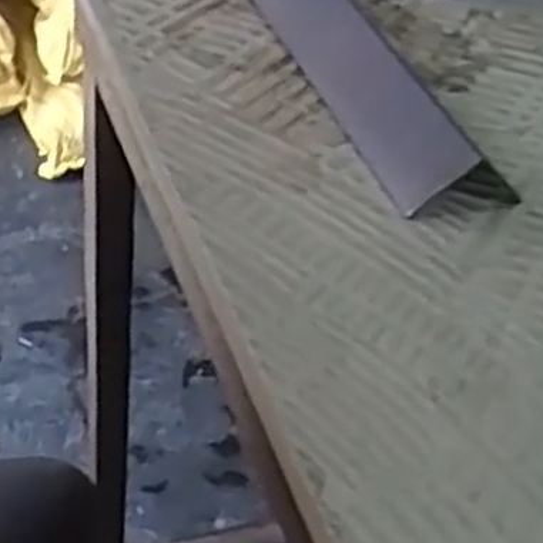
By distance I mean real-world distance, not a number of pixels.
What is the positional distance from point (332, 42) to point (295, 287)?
15.2 cm

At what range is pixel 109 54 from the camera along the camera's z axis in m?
0.451

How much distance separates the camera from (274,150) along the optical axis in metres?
0.396

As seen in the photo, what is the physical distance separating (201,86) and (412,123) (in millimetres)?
95

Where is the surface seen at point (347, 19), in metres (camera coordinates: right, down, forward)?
(0.034, -0.116, 0.447)

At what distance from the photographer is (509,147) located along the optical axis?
42.1 centimetres

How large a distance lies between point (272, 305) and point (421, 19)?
9.10 inches

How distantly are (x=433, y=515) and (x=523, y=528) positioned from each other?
0.98 inches

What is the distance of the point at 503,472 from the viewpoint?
0.291 meters

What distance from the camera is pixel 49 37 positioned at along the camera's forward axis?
1.654 m

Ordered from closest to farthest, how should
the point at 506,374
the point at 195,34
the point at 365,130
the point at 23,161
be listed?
the point at 506,374, the point at 365,130, the point at 195,34, the point at 23,161

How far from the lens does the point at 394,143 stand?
15.54 inches

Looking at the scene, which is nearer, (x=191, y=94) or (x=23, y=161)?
(x=191, y=94)

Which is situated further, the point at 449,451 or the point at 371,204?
the point at 371,204

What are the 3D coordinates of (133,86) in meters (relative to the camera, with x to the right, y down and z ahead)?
(-0.061, -0.081, 0.420)

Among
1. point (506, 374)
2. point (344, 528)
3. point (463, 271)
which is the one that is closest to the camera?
point (344, 528)

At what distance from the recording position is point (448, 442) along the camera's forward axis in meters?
0.297

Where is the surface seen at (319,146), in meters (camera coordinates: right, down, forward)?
(0.020, -0.052, 0.403)

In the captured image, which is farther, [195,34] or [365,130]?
[195,34]

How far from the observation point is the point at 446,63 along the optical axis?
47.1cm

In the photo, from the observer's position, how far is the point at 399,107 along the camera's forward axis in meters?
0.403

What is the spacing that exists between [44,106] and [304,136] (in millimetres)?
1390

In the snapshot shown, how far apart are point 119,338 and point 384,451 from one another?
436 mm
